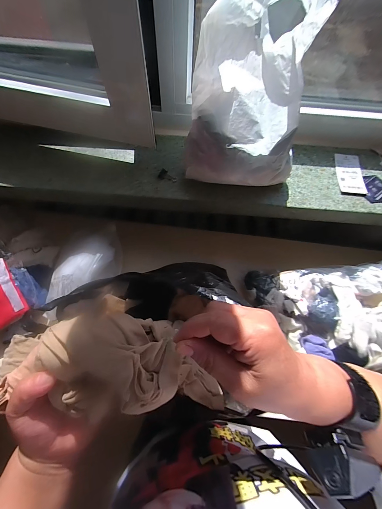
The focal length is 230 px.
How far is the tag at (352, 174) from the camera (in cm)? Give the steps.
Opposite edges: (343, 154), (354, 194)
Physical span ≈ 8.8 cm
Apparent span = √((354 − 343)² + (194 − 154)²) = 41 px
Depth = focal length × physical span ÷ apparent span = 230 × 8.8 ÷ 41 = 49.4 cm
